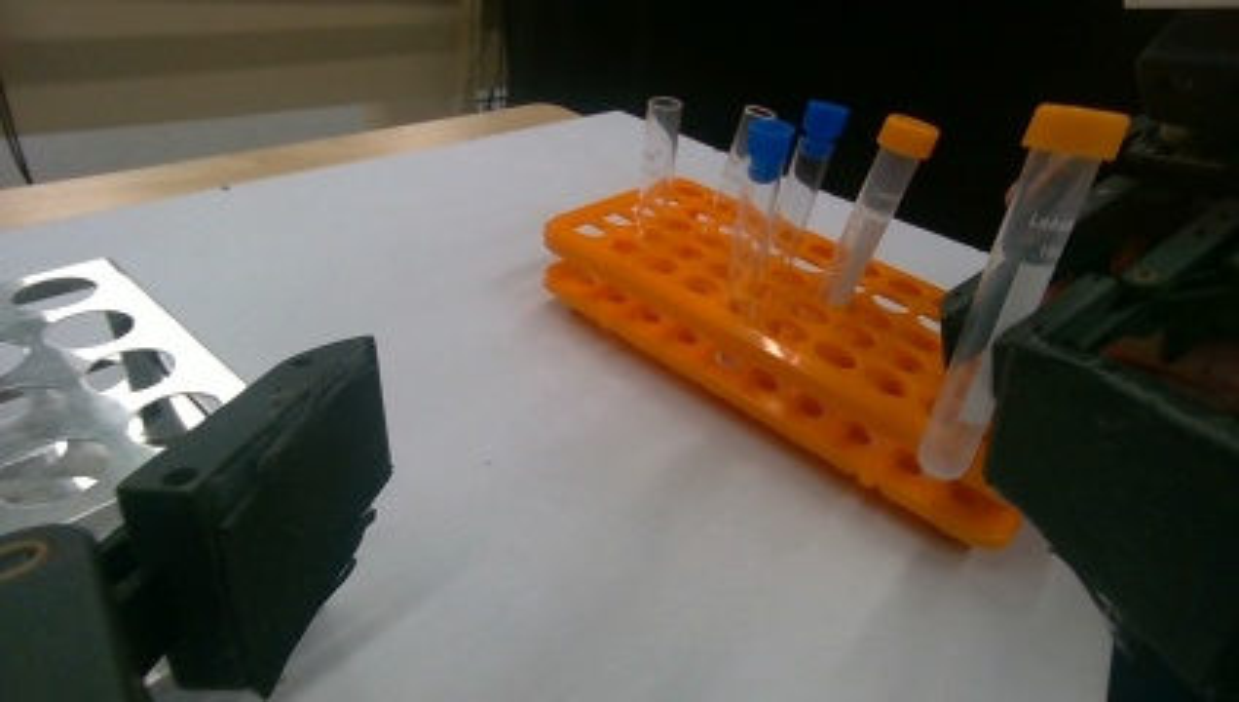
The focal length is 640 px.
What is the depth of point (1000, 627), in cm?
22.2
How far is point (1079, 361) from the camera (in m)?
0.078
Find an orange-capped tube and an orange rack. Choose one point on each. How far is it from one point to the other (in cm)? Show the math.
Orange-capped tube: at (910, 136), depth ~ 24.7 cm
Orange rack: at (831, 378), depth ~ 24.6 cm
Offset across the image ~ 10.0 cm
Depth offset = 24.7 - 24.6 = 0.1 cm
Straight-line distance = sqrt(offset across the image**2 + depth offset**2) = sqrt(10.0**2 + 0.1**2) = 10.0 cm
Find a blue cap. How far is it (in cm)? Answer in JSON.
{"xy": [772, 133], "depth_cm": 22.9}
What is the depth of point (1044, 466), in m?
0.084
